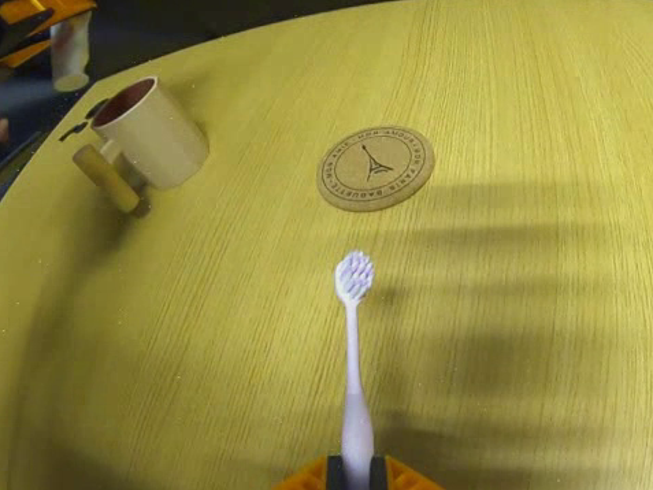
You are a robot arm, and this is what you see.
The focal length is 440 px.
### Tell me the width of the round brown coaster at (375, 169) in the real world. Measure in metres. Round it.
0.09 m

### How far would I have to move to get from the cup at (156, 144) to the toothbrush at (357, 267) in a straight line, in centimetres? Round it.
24 cm

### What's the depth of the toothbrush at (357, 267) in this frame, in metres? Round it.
0.22 m

